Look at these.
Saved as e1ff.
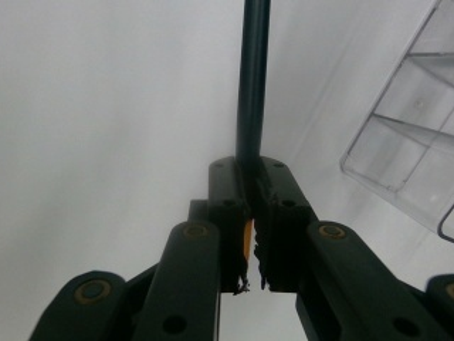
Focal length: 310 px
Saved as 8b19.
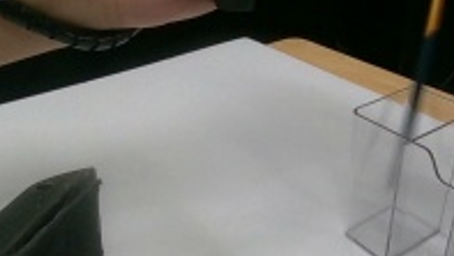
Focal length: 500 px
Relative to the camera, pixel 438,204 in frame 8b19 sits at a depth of 27 cm.
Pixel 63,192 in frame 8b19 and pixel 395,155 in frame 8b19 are 25 cm apart.
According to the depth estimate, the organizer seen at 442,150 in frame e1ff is 21 cm from the camera.
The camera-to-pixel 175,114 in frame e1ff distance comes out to 19 cm.
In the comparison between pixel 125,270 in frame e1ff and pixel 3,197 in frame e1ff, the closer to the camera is pixel 3,197 in frame e1ff.
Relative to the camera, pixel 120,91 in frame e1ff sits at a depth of 18 cm.
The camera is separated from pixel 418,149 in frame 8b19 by 28 cm.
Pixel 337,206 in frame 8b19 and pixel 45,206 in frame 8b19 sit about 34 cm from each other.
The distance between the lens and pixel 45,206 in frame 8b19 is 8 cm.
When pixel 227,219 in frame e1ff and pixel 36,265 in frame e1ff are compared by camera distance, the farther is pixel 36,265 in frame e1ff.
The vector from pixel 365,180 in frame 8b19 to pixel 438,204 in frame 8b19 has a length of 6 cm.
